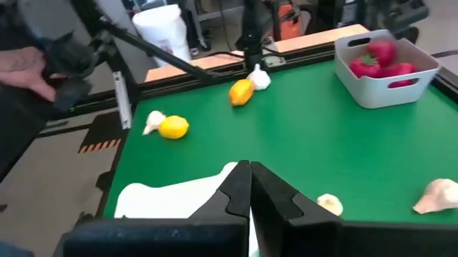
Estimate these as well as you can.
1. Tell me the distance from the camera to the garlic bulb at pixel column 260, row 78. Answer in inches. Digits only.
23.4
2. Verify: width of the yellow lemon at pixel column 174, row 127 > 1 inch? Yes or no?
yes
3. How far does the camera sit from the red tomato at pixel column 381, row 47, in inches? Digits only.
20.4
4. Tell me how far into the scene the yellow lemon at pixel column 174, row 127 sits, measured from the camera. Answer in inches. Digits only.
20.2
